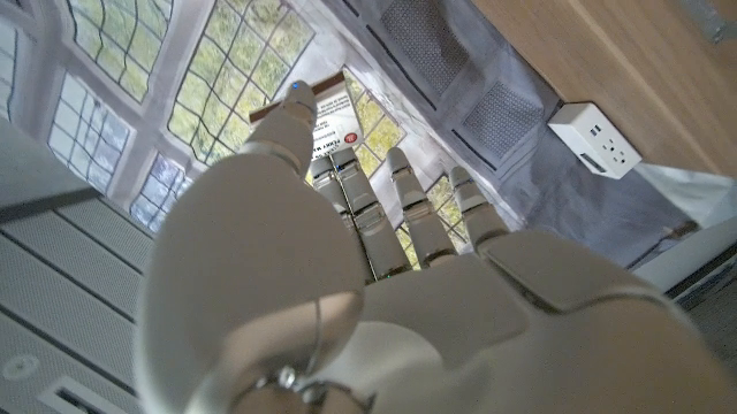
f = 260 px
<question>What's the z-distance of pixel (x=187, y=82) from the camera in metres?</question>
<answer>0.562 m</answer>
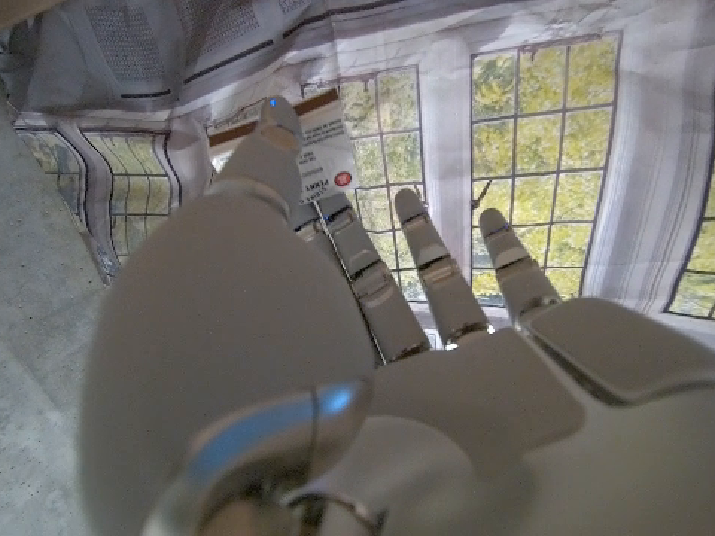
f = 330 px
<question>What's the z-distance of pixel (x=321, y=54) from the camera in metres?</question>
<answer>0.442 m</answer>
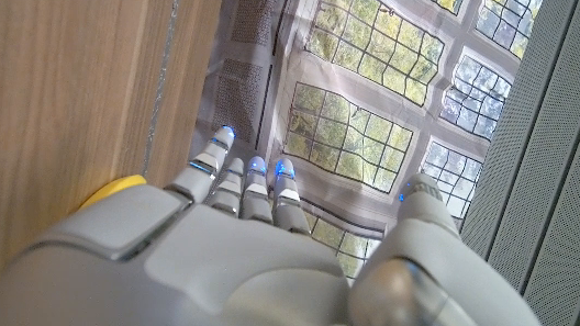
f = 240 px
<question>What's the z-distance of pixel (x=19, y=44) from the camera in metres?</question>
<answer>0.129 m</answer>
